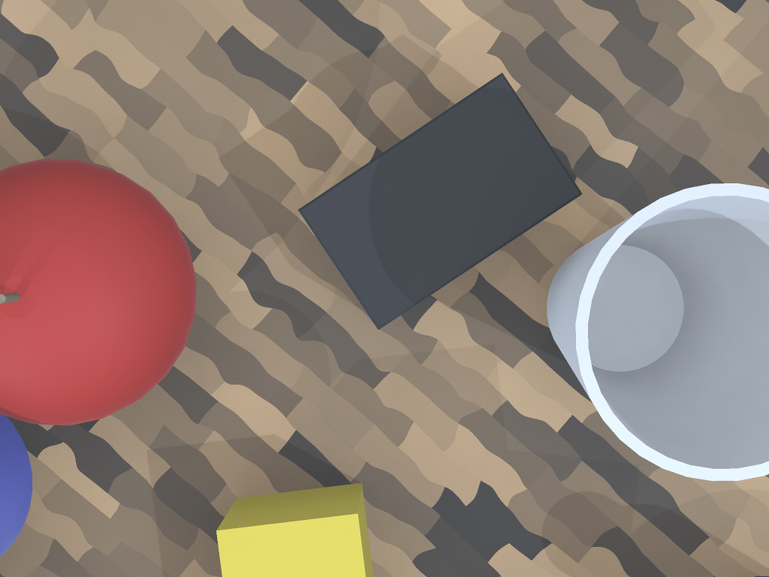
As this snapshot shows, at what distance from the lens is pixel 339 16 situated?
13.72 inches

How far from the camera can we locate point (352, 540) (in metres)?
0.31

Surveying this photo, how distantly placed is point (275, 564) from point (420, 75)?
0.17 metres

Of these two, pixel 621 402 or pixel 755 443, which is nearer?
pixel 755 443

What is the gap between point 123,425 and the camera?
0.35m

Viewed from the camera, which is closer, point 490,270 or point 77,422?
point 77,422

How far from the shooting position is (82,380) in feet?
0.93

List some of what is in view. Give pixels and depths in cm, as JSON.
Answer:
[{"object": "cup", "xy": [677, 330], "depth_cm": 34.7}]

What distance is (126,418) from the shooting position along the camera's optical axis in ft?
1.16

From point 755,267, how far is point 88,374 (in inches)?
7.68

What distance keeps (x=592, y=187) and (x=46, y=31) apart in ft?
0.66

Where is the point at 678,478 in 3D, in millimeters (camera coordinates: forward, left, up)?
(353, -106, -68)

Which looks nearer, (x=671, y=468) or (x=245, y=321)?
(x=671, y=468)

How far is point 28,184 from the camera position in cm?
28.6

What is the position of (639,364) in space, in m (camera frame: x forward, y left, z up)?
(0.348, -0.090, -0.027)

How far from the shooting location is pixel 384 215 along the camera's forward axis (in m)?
0.31

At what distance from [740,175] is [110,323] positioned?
222mm

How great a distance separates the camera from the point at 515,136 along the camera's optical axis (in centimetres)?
30.6
